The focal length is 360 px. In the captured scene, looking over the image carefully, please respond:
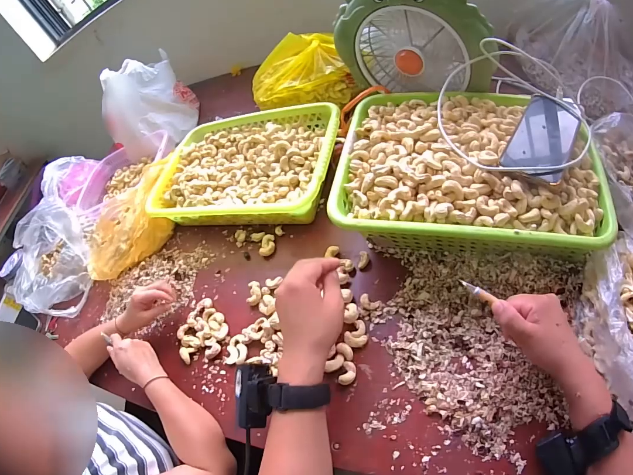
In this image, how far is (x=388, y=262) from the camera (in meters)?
0.473

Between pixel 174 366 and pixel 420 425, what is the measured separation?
34.9 centimetres

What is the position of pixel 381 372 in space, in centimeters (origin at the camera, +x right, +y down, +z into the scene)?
(7.6, 15.2, 38.8)

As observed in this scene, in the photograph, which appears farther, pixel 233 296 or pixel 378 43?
pixel 378 43

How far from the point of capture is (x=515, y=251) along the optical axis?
380 millimetres

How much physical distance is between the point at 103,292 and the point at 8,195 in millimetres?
1466

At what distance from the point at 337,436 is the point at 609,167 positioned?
0.490m

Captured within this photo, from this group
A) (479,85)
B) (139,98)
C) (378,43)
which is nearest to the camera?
(479,85)

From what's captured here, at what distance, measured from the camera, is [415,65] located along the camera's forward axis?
1.634ft

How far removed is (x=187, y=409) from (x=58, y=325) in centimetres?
47.9

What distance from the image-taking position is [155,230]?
634mm

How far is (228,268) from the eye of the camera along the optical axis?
554 millimetres

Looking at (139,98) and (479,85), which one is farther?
(139,98)

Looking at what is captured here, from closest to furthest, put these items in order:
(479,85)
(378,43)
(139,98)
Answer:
1. (479,85)
2. (378,43)
3. (139,98)

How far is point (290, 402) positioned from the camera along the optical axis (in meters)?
0.311

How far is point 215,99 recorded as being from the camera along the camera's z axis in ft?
3.046

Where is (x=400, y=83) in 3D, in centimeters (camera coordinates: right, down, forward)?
(15.5, -28.6, 60.6)

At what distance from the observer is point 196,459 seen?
349mm

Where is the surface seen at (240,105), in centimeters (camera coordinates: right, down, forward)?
(-19.3, -35.4, 89.3)

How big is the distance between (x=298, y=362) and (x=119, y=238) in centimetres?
50.5

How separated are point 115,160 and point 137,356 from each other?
673 mm

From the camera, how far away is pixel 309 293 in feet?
1.122
